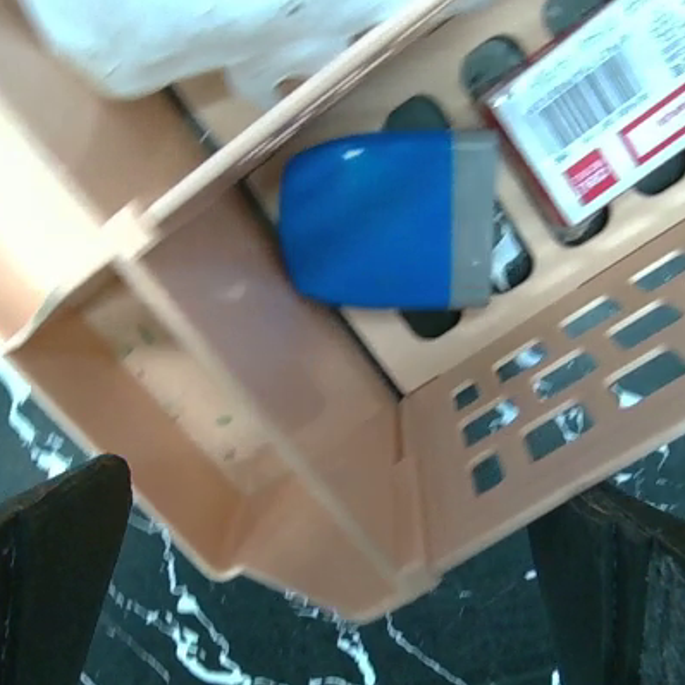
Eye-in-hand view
Since the blue-grey card won't move, the labelled paper at 665,76 must go to the left in the image to meet it.
The vertical direction in the picture that takes the labelled paper at 665,76 to the blue-grey card is down.
